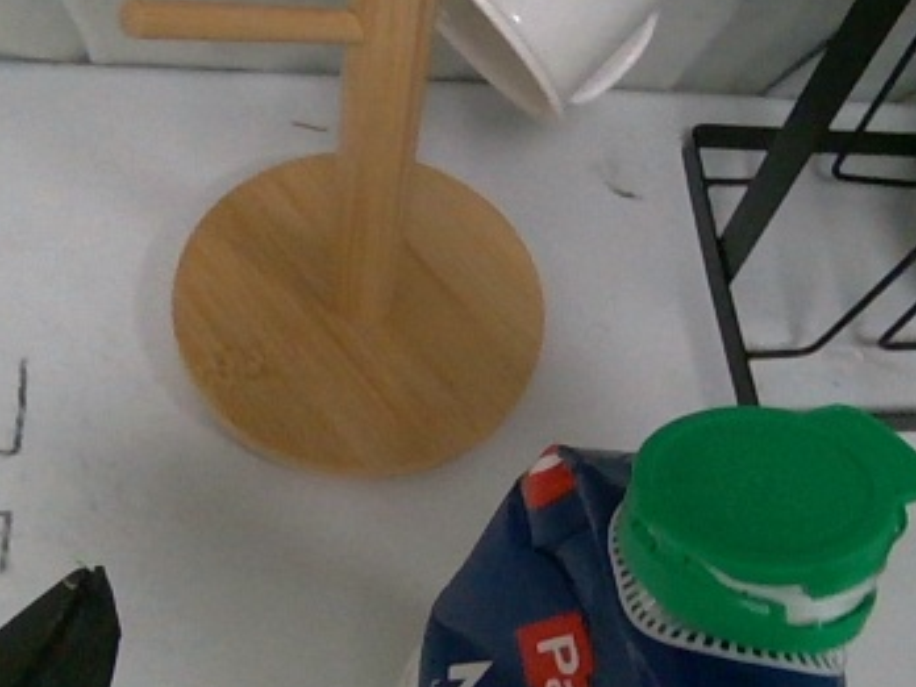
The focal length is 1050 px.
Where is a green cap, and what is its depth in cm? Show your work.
Position in the image: (769, 514)
Opposite edges: (635, 473), (887, 557)
Size in the image = √((887 − 635)² + (557 − 473)²) = 266 px
Actual size ≈ 2.9 cm
Distance from the camera = focal length × actual size ÷ size in the image = 1050 × 2.9 ÷ 266 = 11.4 cm
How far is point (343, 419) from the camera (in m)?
0.33
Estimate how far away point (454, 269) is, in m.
0.37
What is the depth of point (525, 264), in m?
0.37
